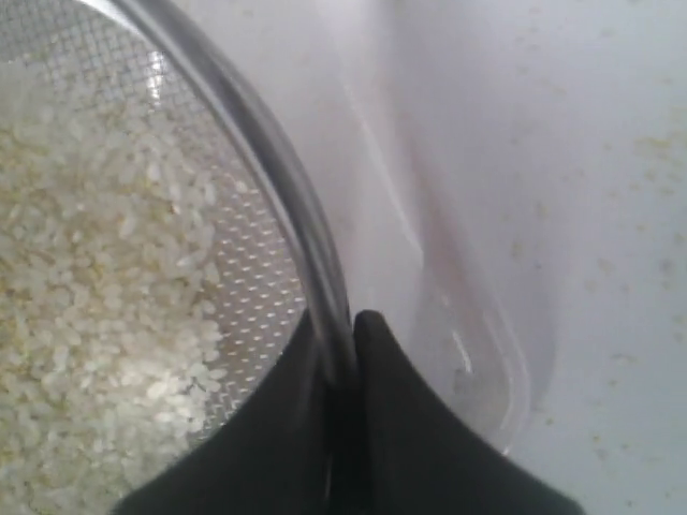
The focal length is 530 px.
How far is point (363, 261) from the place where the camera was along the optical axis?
164 millimetres

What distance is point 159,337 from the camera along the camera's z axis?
13.4cm

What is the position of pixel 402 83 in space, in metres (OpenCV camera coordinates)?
(0.017, -0.043, 0.150)

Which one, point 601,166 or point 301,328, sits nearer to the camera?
point 301,328

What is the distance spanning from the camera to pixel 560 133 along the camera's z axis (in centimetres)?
15.0

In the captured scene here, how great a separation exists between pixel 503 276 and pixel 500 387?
0.04 meters

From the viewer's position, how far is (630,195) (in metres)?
0.15

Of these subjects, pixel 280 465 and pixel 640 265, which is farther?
pixel 640 265

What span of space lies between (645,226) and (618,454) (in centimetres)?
7.0

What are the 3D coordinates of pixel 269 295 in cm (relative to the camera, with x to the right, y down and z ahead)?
(-1.8, 1.5, 13.1)

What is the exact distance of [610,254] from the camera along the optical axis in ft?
0.50

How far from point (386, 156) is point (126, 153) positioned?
0.235 ft

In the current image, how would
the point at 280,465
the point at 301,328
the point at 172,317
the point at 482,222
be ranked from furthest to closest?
the point at 482,222 > the point at 172,317 > the point at 301,328 > the point at 280,465

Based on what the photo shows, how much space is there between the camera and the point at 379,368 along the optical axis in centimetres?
9.9

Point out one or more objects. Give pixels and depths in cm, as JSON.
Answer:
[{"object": "tray", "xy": [482, 364], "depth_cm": 16.2}]

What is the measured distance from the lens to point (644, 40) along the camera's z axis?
14.2 centimetres

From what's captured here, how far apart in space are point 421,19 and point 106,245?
10.5 centimetres

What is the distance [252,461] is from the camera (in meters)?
0.07
